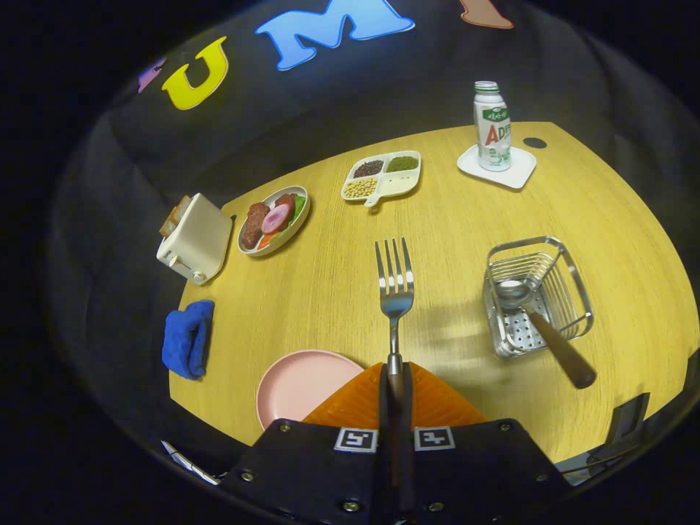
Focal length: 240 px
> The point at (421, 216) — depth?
35.7 cm
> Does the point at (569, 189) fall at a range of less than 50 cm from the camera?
Yes
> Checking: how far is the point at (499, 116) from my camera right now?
23.3 cm
